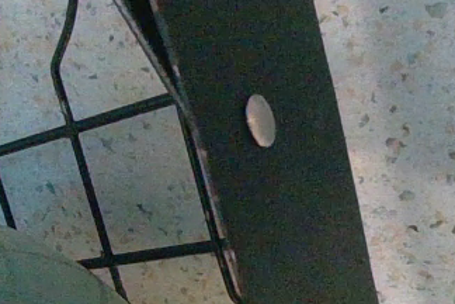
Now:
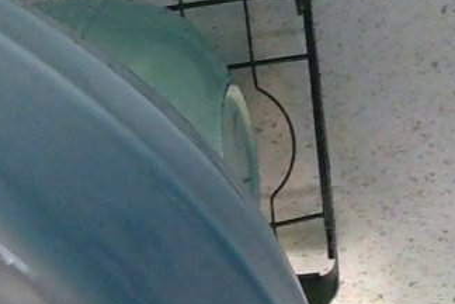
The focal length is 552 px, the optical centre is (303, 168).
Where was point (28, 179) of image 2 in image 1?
moved
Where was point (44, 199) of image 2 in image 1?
moved
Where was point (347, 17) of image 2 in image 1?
out of view
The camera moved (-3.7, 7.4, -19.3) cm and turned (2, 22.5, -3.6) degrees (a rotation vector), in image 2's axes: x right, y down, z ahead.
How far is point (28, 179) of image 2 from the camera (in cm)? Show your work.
Same point in image 1: it moved, so can't triangulate
Estimated depth ≈ 4.7 cm
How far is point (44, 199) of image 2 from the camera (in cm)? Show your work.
Same point in image 1: it moved, so can't triangulate
Estimated depth ≈ 4.7 cm
